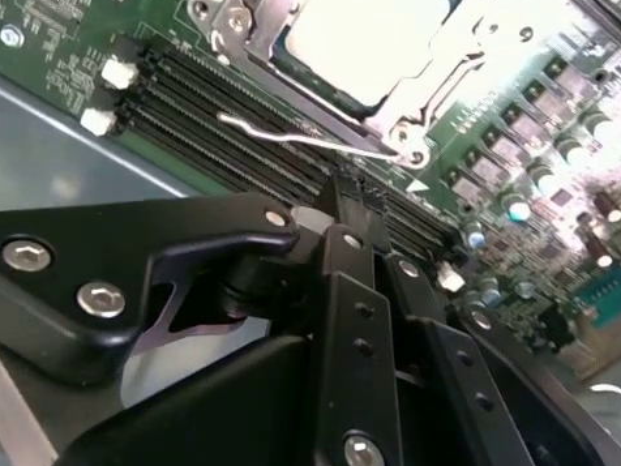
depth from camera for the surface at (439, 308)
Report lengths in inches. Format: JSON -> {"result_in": 4.5}
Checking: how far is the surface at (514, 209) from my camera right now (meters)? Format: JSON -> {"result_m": 0.201}
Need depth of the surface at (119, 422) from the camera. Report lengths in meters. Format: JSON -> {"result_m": 0.061}
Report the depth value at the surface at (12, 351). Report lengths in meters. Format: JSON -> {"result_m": 0.070}
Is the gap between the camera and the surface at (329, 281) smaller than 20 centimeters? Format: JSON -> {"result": true}
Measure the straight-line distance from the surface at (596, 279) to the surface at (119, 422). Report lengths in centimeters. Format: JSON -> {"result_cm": 22.2}
